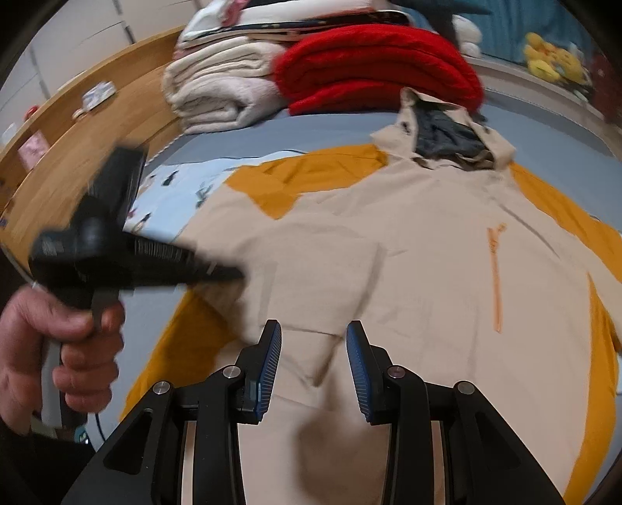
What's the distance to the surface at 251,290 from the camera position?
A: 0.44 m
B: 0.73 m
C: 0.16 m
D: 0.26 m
D: 0.26 m
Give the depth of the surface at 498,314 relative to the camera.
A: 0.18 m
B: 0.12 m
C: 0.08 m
A: 0.18 m
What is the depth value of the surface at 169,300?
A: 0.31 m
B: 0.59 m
A: 0.31 m
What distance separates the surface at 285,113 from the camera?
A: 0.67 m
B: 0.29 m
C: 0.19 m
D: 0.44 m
A: 0.67 m
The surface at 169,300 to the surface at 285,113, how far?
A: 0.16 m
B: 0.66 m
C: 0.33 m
B: 0.66 m
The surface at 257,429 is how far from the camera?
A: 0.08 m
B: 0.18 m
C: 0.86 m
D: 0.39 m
B: 0.18 m
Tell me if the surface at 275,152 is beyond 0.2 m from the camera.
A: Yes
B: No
A: Yes
